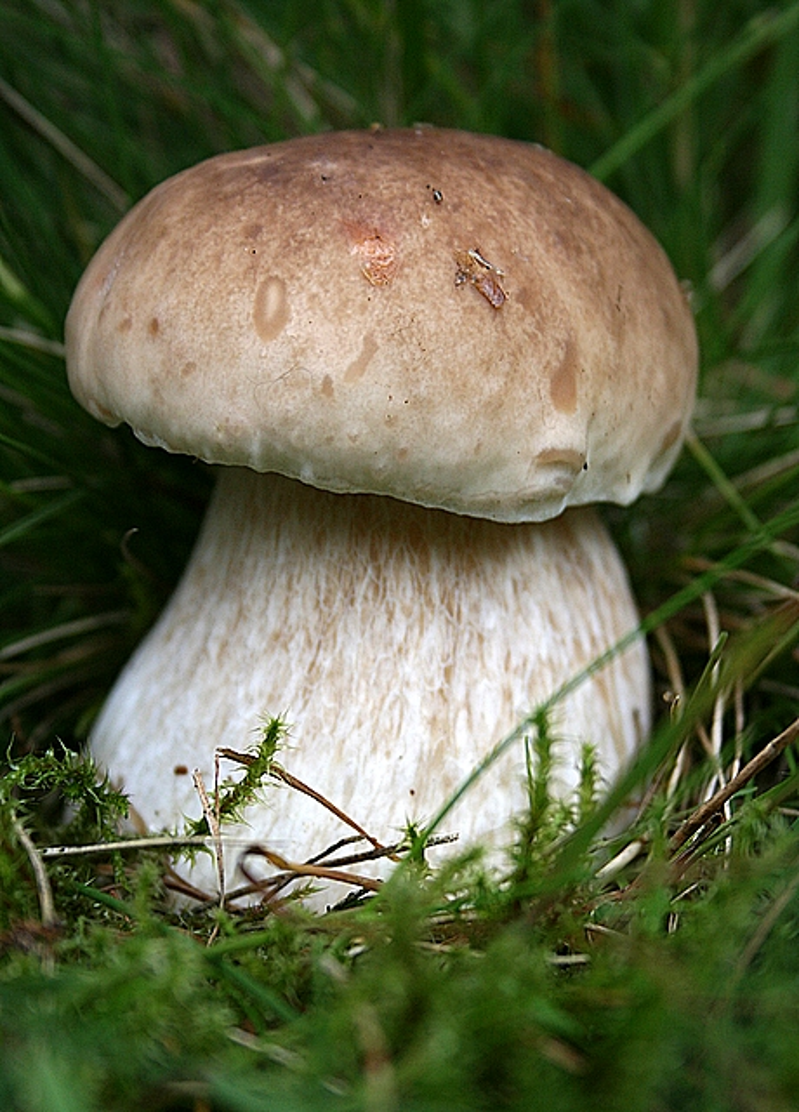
- The mushroom cap located at <395, 325> — depth?
- About 19.6 cm.
- From this vantage point, how far off is the twig located at <125, 847>?
- About 20.0 cm.
- If I'm looking through this camera, how far away is pixel <561, 478>?
- About 20.8 cm.
